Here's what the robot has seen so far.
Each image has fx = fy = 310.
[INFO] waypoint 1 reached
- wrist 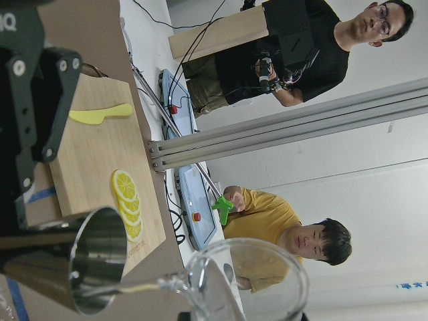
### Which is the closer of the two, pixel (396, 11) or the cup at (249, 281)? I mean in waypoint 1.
Pretty sure it's the cup at (249, 281).

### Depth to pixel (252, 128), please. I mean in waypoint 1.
It's 61 centimeters away.

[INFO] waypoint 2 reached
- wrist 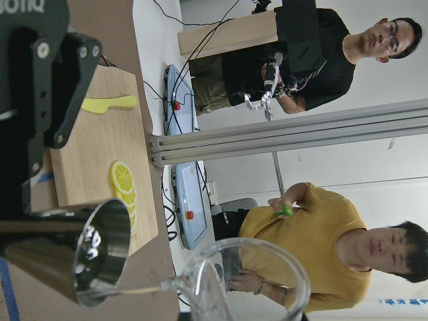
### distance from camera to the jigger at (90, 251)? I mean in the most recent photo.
The depth is 14 centimeters.

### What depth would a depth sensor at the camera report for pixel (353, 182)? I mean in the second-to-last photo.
Somewhere near 240 centimeters.

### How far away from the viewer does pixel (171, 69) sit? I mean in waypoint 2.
Estimated at 108 centimeters.

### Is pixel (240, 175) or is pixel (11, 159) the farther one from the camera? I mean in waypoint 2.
Looks like pixel (240, 175).

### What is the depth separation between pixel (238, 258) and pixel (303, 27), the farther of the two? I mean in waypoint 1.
Pixel (303, 27) is farther by 97 centimeters.

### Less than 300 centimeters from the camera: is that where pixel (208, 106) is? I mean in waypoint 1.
yep

